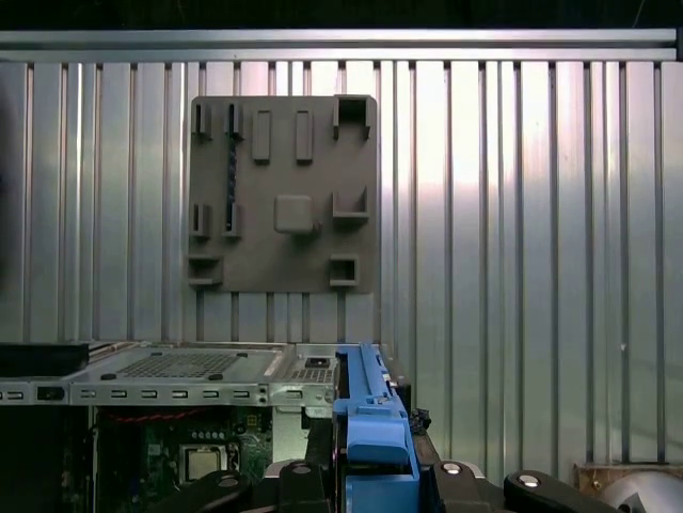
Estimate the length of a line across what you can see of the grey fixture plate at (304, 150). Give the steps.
Actual size ≈ 21.3 cm
Edges: (281, 290), (283, 97)
Size in the image = √((283 − 281)² + (290 − 97)²) = 193 px
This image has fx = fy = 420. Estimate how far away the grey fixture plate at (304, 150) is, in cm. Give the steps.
Distance = focal length × actual size / size in the image = 420 × 21.3 / 193 = 46.4 cm
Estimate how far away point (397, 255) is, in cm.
47.1
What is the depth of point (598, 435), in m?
0.465
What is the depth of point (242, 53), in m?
0.475
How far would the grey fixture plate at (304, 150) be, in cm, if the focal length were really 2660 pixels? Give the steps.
Distance = focal length × actual size / size in the image = 2660 × 21.3 / 193 = 293.6 cm
